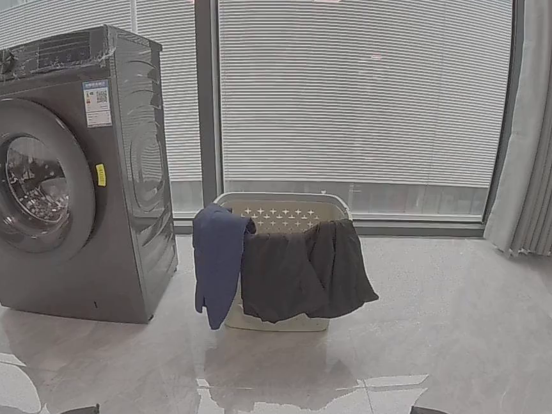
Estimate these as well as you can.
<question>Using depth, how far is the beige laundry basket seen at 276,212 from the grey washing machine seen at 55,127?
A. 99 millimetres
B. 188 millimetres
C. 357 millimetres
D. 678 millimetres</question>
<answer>D</answer>
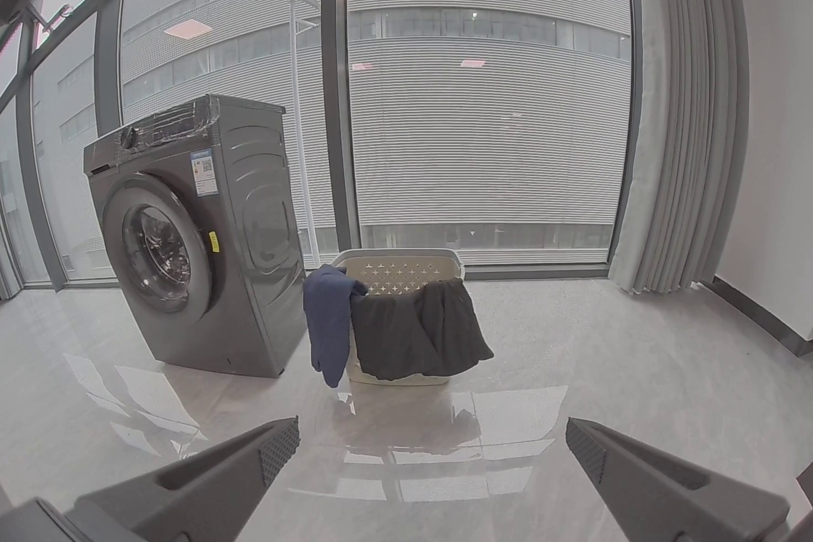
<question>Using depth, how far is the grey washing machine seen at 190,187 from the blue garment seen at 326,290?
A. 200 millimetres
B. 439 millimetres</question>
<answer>B</answer>
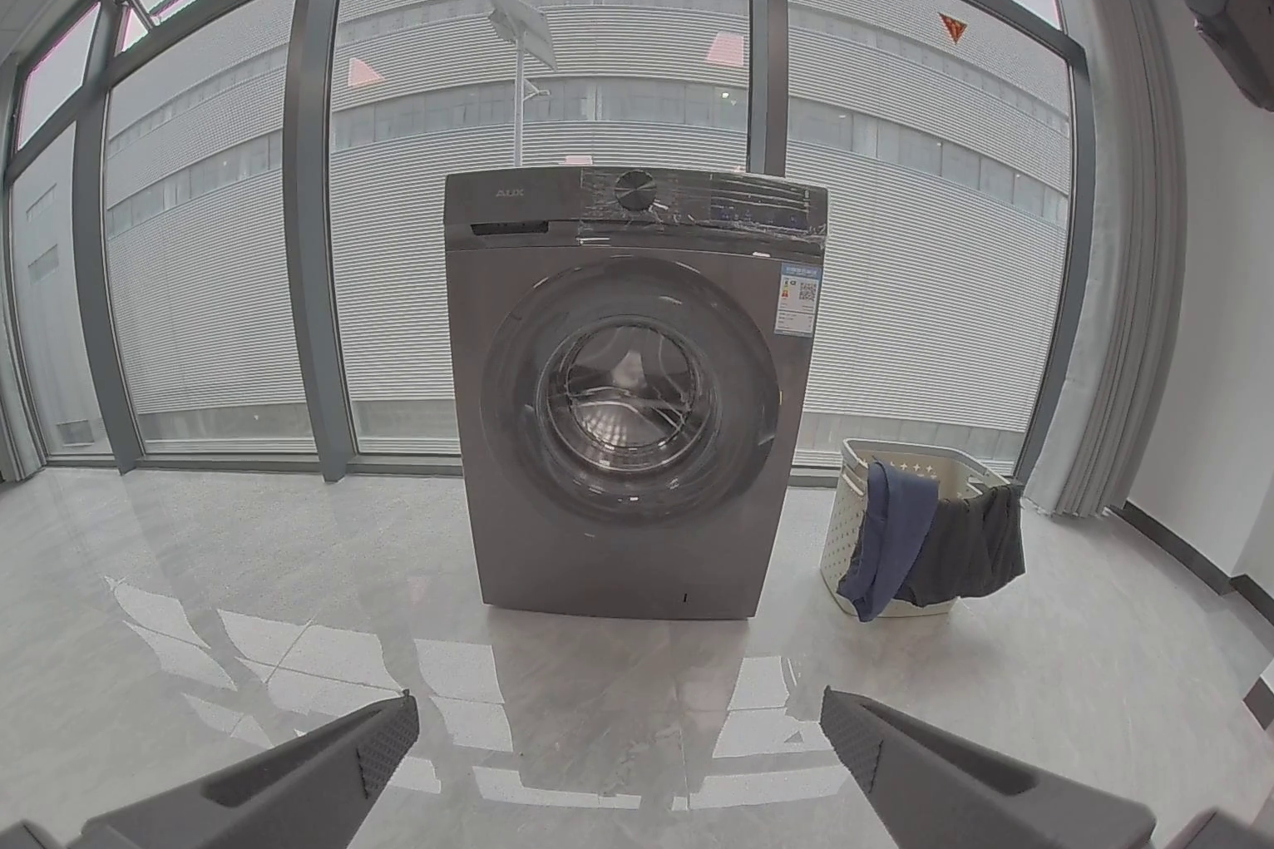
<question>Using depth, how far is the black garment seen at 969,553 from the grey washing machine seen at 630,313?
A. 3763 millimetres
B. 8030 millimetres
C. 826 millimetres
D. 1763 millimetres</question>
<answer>C</answer>
